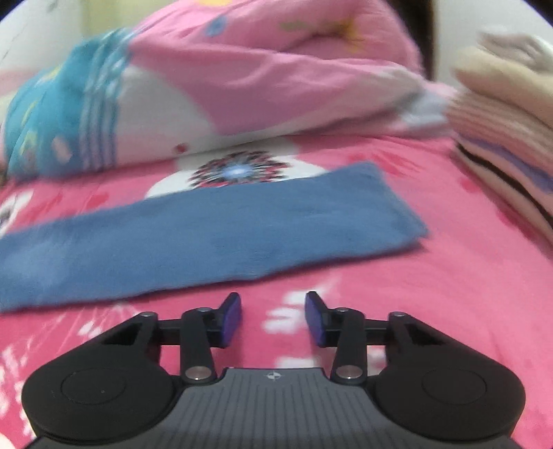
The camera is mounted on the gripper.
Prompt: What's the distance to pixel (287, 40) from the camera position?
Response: approximately 404 mm

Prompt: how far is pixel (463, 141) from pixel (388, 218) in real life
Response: approximately 283 mm

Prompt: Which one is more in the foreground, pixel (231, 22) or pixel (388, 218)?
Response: pixel (388, 218)

